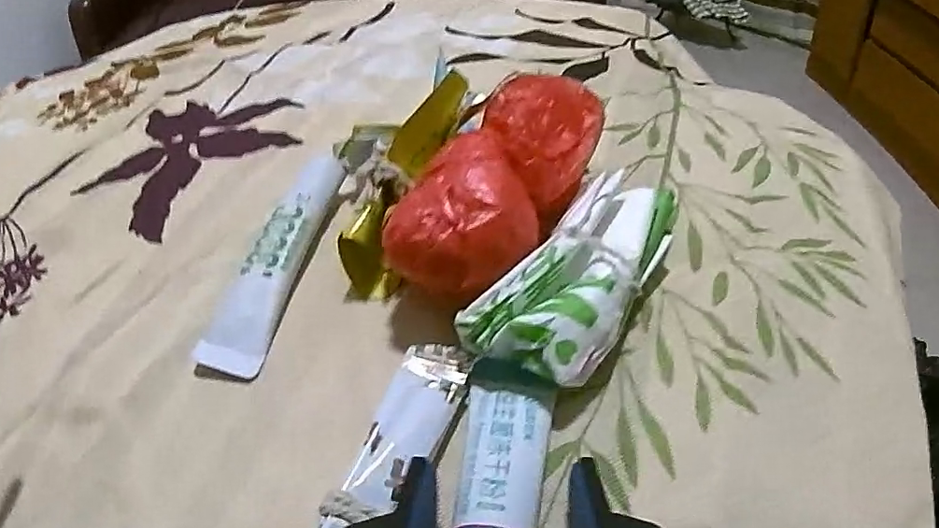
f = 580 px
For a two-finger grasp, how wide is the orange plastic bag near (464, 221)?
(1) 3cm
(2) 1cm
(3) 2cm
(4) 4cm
4
